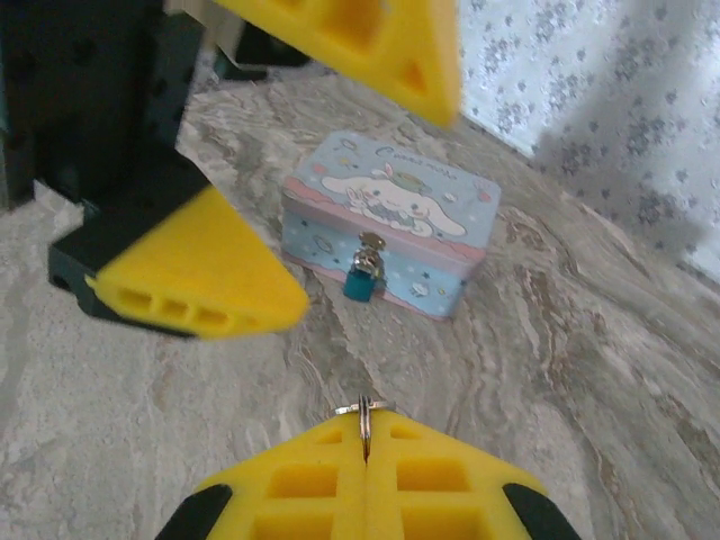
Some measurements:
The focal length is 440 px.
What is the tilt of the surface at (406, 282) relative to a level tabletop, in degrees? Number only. 88
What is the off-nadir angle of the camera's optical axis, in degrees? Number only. 45
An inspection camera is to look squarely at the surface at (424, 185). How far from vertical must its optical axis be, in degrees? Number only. 1
